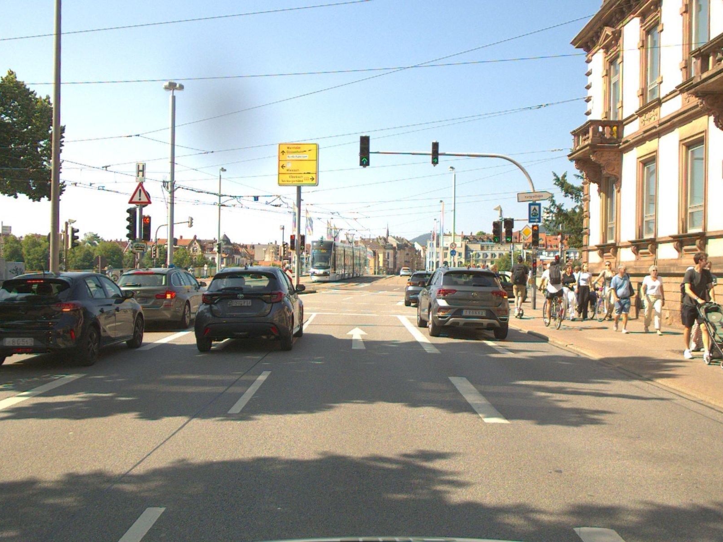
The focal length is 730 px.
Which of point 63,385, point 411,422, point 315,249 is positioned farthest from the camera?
point 315,249

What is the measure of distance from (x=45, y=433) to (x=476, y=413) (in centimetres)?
425

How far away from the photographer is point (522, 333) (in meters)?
18.2

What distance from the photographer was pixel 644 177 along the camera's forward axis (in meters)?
23.0

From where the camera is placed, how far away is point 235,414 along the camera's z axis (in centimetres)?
752

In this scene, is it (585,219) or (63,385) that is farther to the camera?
(585,219)

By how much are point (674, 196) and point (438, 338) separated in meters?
9.17

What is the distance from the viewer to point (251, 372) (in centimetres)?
1057

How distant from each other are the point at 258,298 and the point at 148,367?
2175 millimetres

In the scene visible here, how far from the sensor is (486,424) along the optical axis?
23.8 ft

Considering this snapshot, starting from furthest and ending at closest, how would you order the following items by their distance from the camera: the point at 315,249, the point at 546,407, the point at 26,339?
1. the point at 315,249
2. the point at 26,339
3. the point at 546,407

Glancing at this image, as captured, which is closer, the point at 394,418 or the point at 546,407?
the point at 394,418

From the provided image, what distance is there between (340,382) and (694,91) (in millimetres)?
12144

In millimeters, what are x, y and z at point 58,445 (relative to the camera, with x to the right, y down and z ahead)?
(-2623, 1440, 6319)

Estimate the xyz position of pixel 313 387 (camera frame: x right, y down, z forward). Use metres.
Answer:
(-0.61, 1.41, 9.31)

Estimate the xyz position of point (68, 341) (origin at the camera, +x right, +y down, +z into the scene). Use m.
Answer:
(-4.47, 1.02, 11.11)

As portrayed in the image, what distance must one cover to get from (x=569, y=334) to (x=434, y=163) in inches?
497

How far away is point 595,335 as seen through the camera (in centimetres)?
1714

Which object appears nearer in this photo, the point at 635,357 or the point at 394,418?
the point at 394,418

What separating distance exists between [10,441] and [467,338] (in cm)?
1099

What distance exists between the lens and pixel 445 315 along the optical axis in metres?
16.0

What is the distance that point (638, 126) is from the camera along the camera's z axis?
23.5m

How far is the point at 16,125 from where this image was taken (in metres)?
39.3
